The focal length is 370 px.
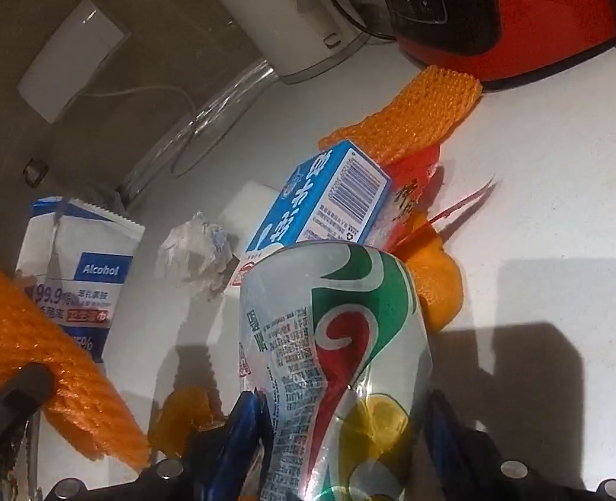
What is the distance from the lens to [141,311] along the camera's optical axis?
374 mm

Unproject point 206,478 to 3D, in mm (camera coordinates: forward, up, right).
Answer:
(68, -50, -24)

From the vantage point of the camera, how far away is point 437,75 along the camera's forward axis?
26.1 centimetres

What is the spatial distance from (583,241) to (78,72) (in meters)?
0.64

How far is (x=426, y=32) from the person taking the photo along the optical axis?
0.26 m

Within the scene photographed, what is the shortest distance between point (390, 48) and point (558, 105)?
24.8 centimetres

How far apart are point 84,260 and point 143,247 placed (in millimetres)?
306

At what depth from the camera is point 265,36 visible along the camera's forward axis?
425 mm

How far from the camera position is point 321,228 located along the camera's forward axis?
0.19 meters

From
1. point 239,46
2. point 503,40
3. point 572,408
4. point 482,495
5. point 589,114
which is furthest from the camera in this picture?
point 239,46

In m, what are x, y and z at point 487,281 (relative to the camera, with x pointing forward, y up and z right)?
(0.170, -0.014, 0.091)

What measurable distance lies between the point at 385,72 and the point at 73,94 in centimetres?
46.4

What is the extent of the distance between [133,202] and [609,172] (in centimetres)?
69.0

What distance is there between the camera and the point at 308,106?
16.05 inches

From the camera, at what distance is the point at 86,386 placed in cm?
13.9

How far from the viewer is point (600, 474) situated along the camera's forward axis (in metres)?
0.09

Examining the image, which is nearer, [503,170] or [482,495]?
[482,495]

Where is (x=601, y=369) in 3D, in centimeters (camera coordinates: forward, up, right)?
(11.3, -4.6, 12.6)

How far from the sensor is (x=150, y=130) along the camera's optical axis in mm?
584

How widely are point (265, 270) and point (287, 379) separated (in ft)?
0.11

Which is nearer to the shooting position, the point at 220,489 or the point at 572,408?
the point at 220,489

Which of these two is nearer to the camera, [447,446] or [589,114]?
[447,446]

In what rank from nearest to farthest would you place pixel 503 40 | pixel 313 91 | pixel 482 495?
pixel 482 495 < pixel 503 40 < pixel 313 91
